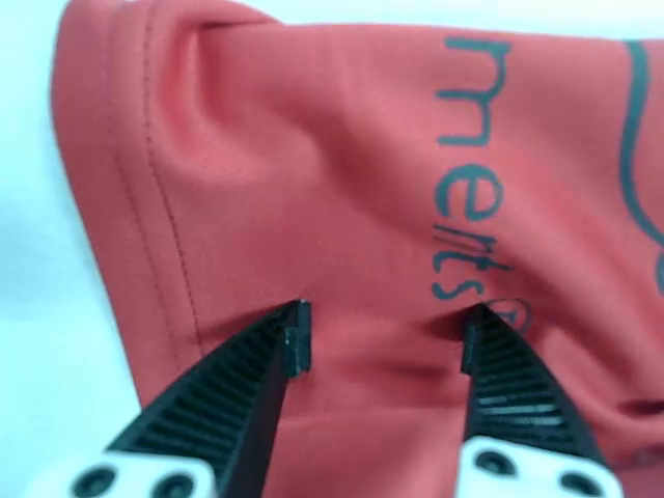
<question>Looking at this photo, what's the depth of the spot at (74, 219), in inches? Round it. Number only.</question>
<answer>5</answer>
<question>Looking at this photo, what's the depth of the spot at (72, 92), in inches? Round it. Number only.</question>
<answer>4</answer>
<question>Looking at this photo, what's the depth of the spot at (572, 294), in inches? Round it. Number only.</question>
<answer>5</answer>
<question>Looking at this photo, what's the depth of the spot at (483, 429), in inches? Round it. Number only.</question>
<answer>3</answer>
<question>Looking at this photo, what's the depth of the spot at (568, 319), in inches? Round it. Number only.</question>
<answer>5</answer>
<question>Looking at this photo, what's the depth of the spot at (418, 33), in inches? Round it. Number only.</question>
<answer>4</answer>
